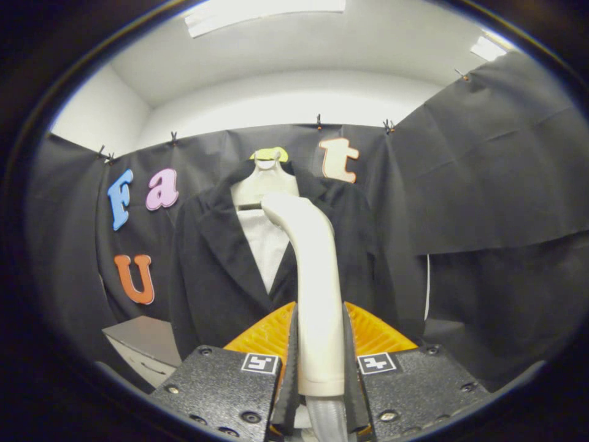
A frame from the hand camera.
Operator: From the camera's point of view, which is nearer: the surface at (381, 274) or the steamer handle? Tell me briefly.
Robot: Looks like the steamer handle.
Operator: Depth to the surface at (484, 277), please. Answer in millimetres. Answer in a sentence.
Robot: Its depth is about 404 mm.
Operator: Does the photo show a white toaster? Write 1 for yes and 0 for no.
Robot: 0
